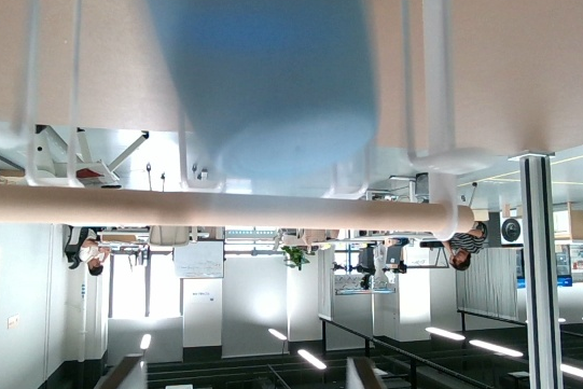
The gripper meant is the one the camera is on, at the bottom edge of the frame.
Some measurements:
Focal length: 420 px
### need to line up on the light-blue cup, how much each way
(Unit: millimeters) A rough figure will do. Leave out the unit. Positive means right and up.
[7, 108]

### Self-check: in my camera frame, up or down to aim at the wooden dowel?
up

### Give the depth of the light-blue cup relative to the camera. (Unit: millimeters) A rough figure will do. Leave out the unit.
112

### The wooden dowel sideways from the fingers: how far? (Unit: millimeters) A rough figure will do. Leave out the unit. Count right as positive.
-23

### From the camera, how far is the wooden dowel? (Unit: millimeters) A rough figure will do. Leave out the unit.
157

